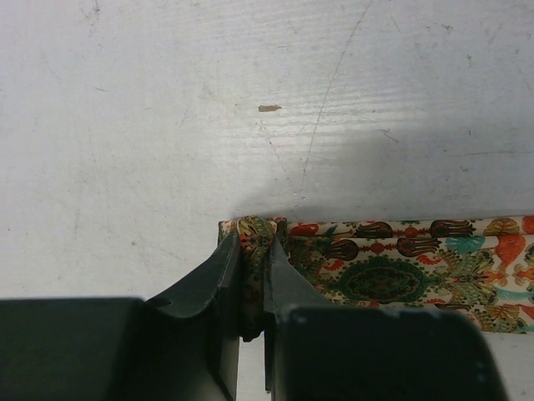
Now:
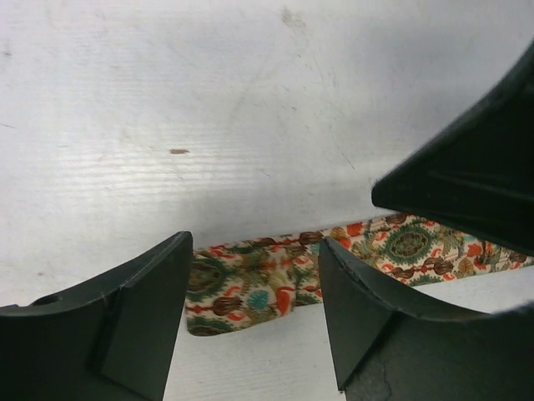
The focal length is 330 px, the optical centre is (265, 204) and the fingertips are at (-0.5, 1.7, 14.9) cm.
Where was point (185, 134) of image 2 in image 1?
[277, 85]
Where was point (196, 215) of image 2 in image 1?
[288, 192]
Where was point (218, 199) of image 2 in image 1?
[317, 171]
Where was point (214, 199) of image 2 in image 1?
[312, 171]
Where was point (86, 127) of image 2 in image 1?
[168, 84]
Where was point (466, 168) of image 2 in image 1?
out of view
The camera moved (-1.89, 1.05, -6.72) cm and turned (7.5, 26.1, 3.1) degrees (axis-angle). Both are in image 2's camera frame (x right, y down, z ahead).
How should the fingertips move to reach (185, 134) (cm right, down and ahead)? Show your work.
Same point in image 1: (277, 85)
Lens distortion: small
With the camera's turn undone = (277, 85) rotated by (-7.5, -26.1, -3.1) degrees = (115, 127)
Parallax in x = 115 - 185 = -70 px
Pixels from centre = 115 - 265 = -150 px
Depth = (focal length × move right - pixels from centre × move ahead) / parallax = (330 × (-1.89) - (-150) × (-6.72)) / (-70) = (-623.7 - 1008) / (-70) = -1631.7 / (-70) = 23.3 cm
Right of the camera = (x - centre x) × depth / focal length = (185 - 265) × 23.3 / 330 = -5.6 cm
Down from the camera = (y - centre y) × depth / focal length = (134 - 204) × 23.3 / 330 = -4.9 cm
Offset = (right, down, depth) - fingertips = (-5.6, -4.9, 23.3) - (-0.5, 1.7, 14.9) = (-5.1, -6.6, 8.4) cm
Between the fingers? no
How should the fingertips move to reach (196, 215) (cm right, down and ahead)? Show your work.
Same point in image 1: (288, 192)
Lens distortion: small
With the camera's turn undone = (288, 192) rotated by (-7.5, -26.1, -3.1) degrees = (131, 240)
Parallax in x = 131 - 196 = -65 px
Pixels from centre = 131 - 265 = -134 px
Depth = (focal length × move right - pixels from centre × move ahead) / parallax = (330 × (-1.89) - (-134) × (-6.72)) / (-65) = (-623.7 - 900.48) / (-65) = -1524.18 / (-65) = 23.4 cm
Right of the camera = (x - centre x) × depth / focal length = (196 - 265) × 23.4 / 330 = -4.9 cm
Down from the camera = (y - centre y) × depth / focal length = (215 - 204) × 23.4 / 330 = 0.8 cm
Offset = (right, down, depth) - fingertips = (-4.9, 0.8, 23.4) - (-0.5, 1.7, 14.9) = (-4.4, -0.9, 8.5) cm
Between the fingers? no
